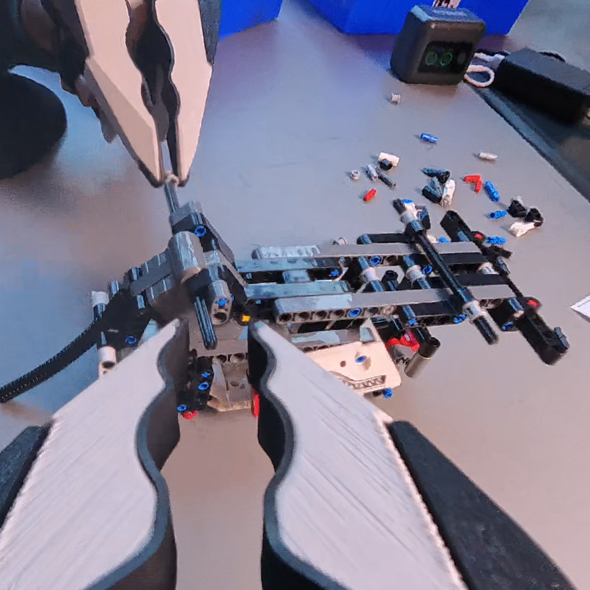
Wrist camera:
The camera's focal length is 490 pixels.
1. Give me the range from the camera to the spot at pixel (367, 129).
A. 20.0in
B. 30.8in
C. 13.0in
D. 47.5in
A. 20.0in
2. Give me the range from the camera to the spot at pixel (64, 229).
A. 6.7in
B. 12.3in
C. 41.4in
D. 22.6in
B. 12.3in
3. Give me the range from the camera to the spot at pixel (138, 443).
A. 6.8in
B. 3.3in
B. 3.3in
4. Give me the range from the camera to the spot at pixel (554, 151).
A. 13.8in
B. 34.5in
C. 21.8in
C. 21.8in
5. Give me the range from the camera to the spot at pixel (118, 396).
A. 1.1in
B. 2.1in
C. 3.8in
C. 3.8in
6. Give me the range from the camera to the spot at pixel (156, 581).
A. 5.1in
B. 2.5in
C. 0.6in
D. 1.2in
B. 2.5in
